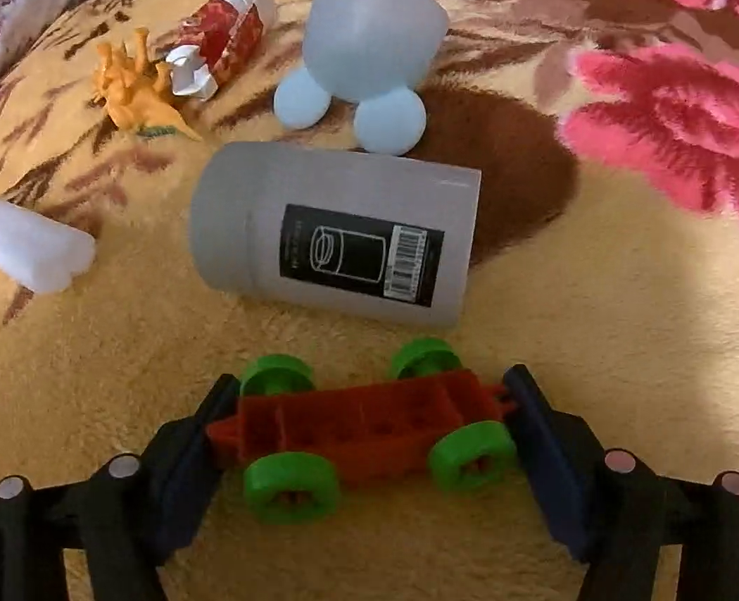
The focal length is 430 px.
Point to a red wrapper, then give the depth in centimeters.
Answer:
(228, 35), 19.8 centimeters

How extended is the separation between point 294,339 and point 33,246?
11.6cm

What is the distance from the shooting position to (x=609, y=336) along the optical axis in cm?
11.6

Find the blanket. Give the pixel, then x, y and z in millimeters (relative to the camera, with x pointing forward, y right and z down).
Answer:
(615,344), at (114, 73, 14)

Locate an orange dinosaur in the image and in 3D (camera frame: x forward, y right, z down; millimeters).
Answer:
(133,83), at (185, -127, -113)

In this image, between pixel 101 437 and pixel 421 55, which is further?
pixel 421 55

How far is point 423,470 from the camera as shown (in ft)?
0.308

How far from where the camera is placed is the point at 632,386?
105 mm

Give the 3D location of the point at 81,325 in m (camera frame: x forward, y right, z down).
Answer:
(0.131, -0.103, 0.011)

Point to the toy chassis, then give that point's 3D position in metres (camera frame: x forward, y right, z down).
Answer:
[362,432], at (0.092, -0.002, 0.029)

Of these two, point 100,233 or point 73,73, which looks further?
point 73,73

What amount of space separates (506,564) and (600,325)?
7.4cm

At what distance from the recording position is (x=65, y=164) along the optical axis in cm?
20.5

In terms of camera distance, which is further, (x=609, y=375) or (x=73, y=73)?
(x=73, y=73)

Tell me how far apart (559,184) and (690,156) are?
6.9cm

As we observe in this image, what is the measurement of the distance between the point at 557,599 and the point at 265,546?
0.241ft

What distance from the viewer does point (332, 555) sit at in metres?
0.093

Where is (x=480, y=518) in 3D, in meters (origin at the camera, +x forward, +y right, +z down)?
(0.095, 0.027, 0.054)

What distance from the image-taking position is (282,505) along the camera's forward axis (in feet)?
0.276

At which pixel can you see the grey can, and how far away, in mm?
(335, 239), 103 mm

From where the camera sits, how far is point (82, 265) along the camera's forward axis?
0.145 meters

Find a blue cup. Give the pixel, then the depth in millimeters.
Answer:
(369, 56), 153 millimeters

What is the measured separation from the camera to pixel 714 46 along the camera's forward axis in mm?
182
